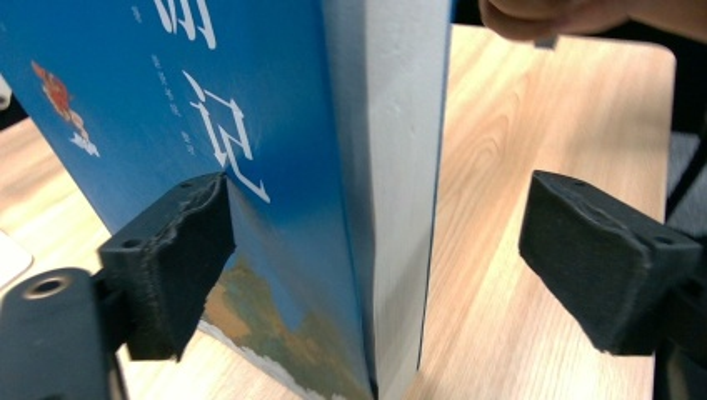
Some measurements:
Operator: Estimate how far from the lens the spot at pixel (476,165) is. Answer in inches. Number only.
Robot: 10.8
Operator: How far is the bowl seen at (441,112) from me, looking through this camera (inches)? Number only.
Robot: Not in the image
Operator: Give a pixel on the book, and its distance along the optical axis in inches.
Robot: (275,167), 3.3 inches
Operator: Which one's nearer, the spot at pixel (509,352) or the spot at pixel (54,235)?
Robot: spot at pixel (509,352)
